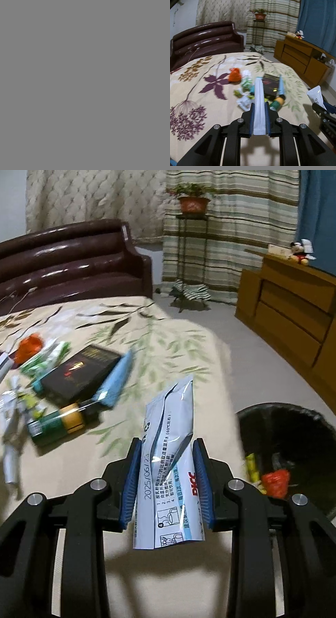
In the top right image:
Q: Work out how far the white sachet at pixel (258, 102) is from the camera's viewpoint.
A: The camera is separated from the white sachet at pixel (258, 102) by 0.114 metres.
Q: What depth would a depth sensor at the camera report for the spot at (289, 22)?
A: The spot at (289, 22) appears at a camera distance of 1.466 metres.
Q: Please tell me the depth of the spot at (257, 67) as seen from the camera.
A: The camera is separated from the spot at (257, 67) by 0.328 metres.
Q: does the spot at (203, 64) sit further than 0.74 metres away from the lens
True or false?
A: false
Q: Could you estimate how far the spot at (303, 80) is from the camera?
A: Looking through the camera, the spot at (303, 80) is about 1.256 metres away.
